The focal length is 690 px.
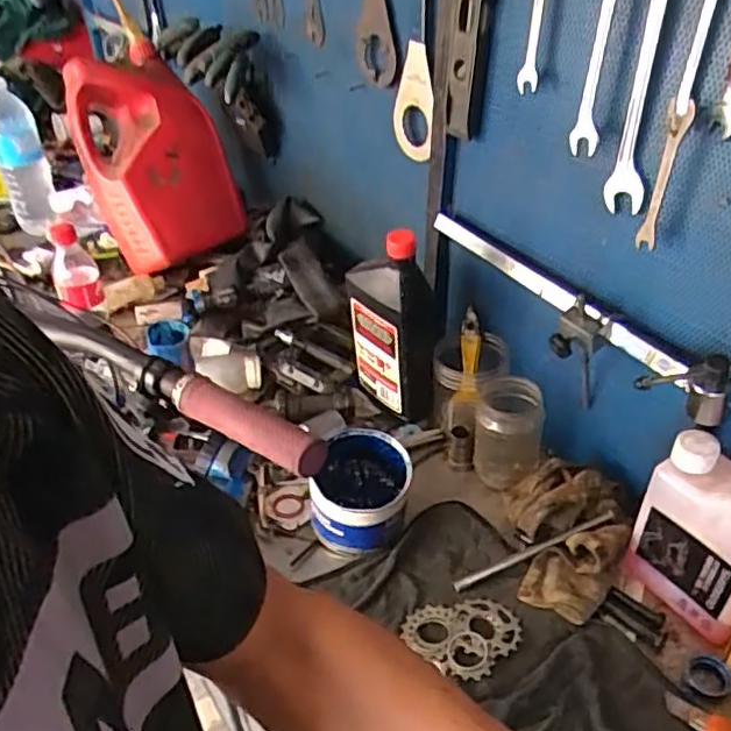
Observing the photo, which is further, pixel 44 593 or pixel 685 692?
pixel 685 692

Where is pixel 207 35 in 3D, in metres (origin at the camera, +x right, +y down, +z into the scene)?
(-0.225, -0.480, 1.098)

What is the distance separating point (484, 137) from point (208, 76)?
46.3 centimetres

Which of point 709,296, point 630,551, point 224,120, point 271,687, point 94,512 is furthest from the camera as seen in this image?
point 224,120

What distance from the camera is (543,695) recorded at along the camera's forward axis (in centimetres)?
56.8

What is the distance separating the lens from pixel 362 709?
364 mm

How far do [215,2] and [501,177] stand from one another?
2.120 ft

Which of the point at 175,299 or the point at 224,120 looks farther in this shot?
the point at 224,120

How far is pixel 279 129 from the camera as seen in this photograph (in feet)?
3.65

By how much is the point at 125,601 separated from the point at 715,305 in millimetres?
495

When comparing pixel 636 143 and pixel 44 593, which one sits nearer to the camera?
pixel 44 593

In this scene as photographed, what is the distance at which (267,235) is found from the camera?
1.09m

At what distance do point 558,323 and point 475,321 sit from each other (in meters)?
0.15

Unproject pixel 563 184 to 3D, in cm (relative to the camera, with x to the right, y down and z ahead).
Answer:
(19.2, -16.9, 65.9)

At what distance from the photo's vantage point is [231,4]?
109.9cm

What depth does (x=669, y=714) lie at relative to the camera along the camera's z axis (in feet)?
1.76

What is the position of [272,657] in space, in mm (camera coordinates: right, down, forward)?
(-50, 161, 366)

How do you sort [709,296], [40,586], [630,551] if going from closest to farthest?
[40,586] < [709,296] < [630,551]

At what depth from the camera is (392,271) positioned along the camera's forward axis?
73.4 centimetres

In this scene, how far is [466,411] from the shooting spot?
31.58 inches

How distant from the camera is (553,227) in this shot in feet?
2.28

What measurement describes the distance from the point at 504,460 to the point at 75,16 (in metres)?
1.61

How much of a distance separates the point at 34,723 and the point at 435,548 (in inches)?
20.82
